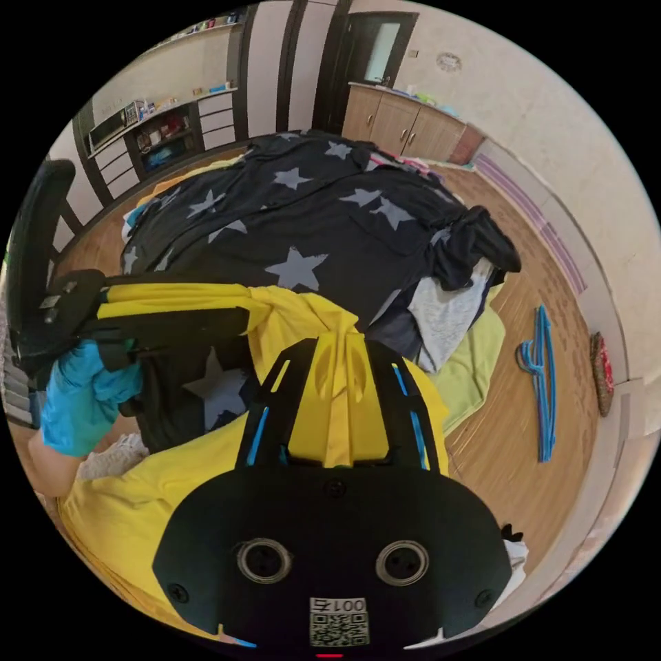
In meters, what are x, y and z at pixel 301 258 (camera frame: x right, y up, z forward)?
(-0.039, 0.097, 0.230)

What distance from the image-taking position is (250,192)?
27.4cm

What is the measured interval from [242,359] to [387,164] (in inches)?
18.09

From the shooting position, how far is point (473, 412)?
0.252 metres

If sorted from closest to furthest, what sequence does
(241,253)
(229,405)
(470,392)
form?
(229,405), (241,253), (470,392)

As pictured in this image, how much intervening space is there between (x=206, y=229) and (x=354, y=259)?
20.4 cm

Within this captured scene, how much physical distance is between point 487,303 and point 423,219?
18.6 cm

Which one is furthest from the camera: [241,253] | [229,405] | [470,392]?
[470,392]

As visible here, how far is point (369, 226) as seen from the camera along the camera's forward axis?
0.249 meters

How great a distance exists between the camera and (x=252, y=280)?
213 millimetres

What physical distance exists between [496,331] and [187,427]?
1.513ft

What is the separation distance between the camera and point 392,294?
0.748ft

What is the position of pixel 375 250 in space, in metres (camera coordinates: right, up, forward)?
(0.057, 0.112, 0.237)

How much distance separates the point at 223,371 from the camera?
181 millimetres

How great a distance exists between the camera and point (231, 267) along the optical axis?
210 mm

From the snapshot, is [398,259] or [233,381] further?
[398,259]

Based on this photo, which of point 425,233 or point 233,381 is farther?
point 425,233

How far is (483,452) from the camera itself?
0.245 m

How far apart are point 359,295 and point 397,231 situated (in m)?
0.123

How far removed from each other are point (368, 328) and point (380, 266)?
8.0 centimetres

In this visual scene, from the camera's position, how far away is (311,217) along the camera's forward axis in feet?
0.825

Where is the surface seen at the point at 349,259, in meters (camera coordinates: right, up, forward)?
(0.021, 0.095, 0.231)

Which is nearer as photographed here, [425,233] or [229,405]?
[229,405]
